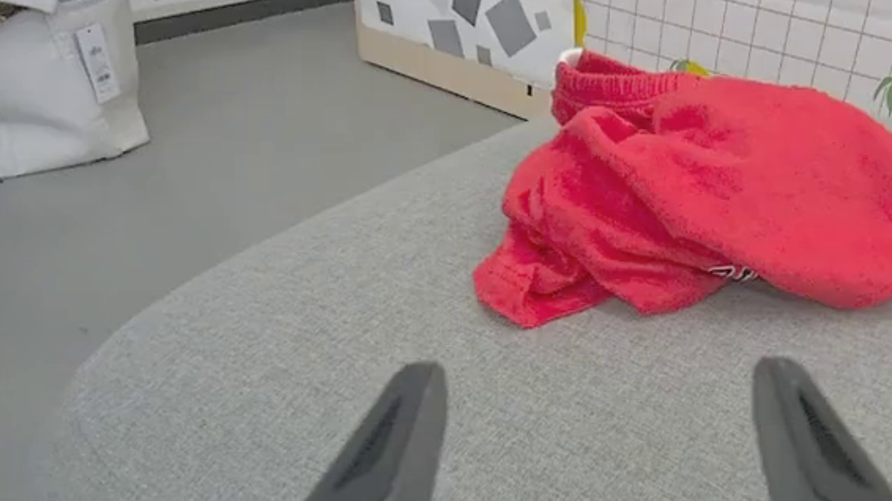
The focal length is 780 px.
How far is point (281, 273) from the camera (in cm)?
33.5
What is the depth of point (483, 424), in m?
0.263
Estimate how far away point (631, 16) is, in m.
1.100
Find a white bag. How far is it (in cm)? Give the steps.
Location: (11, 92)
Endpoints: (1, 19), (31, 174)
Size in pixels = sqrt((31 - 1)^2 + (174 - 19)^2) = 158 px
True size ≈ 20.6 cm
Distance = focal length * true size / size in pixels = 780 * 20.6 / 158 = 101.7 cm
